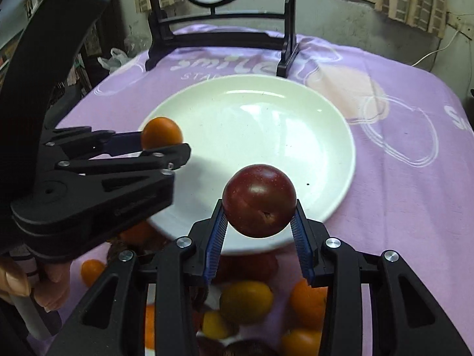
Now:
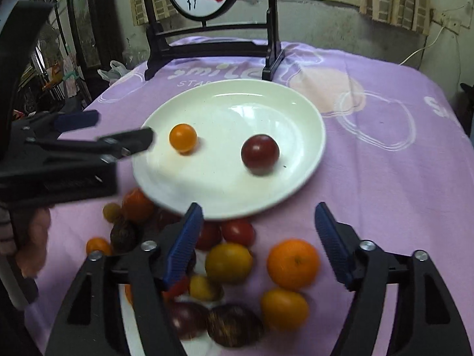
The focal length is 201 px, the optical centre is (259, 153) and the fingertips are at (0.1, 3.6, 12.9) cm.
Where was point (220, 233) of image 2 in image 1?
[236, 266]
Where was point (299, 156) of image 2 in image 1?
[325, 172]
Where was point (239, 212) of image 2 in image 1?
[259, 245]
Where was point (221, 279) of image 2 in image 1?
[237, 318]
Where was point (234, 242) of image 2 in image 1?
[254, 279]
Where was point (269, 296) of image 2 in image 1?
[290, 334]
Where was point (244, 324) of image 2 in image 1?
out of view
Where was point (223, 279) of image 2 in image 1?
[239, 317]
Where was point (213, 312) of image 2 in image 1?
[229, 351]
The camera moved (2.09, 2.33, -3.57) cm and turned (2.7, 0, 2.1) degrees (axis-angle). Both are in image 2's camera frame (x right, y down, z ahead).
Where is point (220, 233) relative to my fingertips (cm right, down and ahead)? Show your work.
Match in image 1: (236, 266)
Lens distortion: too large to triangulate
Estimated depth ≈ 17.8 cm
Right of the camera ≈ -3.7 cm
Down from the camera ≈ 7.5 cm
Offset = (right, down, depth) - fingertips = (-3.7, 7.5, 17.8) - (0.1, 3.6, 12.9) = (-3.8, 3.9, 4.9) cm
Between the fingers? no
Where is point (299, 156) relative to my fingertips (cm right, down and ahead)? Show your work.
Match in image 1: (325, 172)
Lens distortion: small
Corrected for the turn = (325, 172) rotated by (-2.7, 0, -2.1) degrees = (326, 179)
Shift in x = 326 - 299 = 27 px
Pixels from centre = 326 - 259 = 67 px
Depth = (focal length × move right - pixels from centre × move ahead) / shift = (201 × 2.09 - 67 × (-3.57)) / 27 = (420.09 - (-239.19)) / 27 = 659.28 / 27 = 24.4 cm
Right of the camera = (x - centre x) × depth / focal length = (299 - 259) × 24.4 / 201 = 4.9 cm
Down from the camera = (y - centre y) × depth / focal length = (156 - 153) × 24.4 / 201 = 0.4 cm
Offset = (right, down, depth) - fingertips = (4.9, 0.4, 24.4) - (0.1, 3.6, 12.9) = (4.8, -3.2, 11.5) cm
Between the fingers? no
